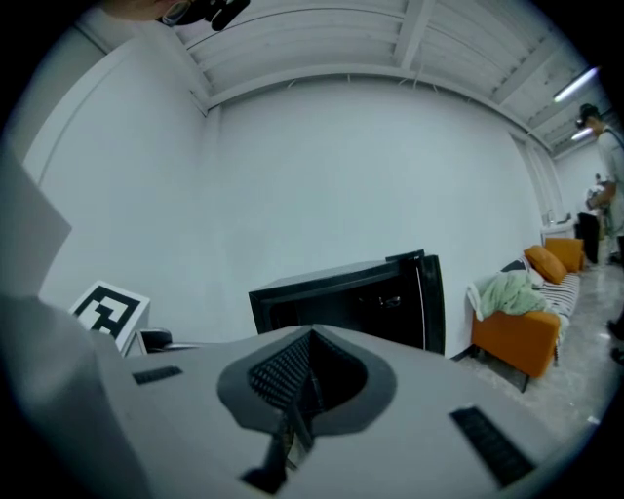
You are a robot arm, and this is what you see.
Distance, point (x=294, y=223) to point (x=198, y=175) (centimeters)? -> 84.7 centimeters
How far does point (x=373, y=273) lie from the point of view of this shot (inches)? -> It's 11.5 inches away.
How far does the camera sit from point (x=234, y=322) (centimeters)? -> 79.6 centimeters, roughly.
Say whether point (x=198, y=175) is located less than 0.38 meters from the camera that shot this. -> No.
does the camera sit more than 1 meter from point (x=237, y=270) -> No.
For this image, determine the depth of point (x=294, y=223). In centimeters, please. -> Close to 82.1 centimeters.
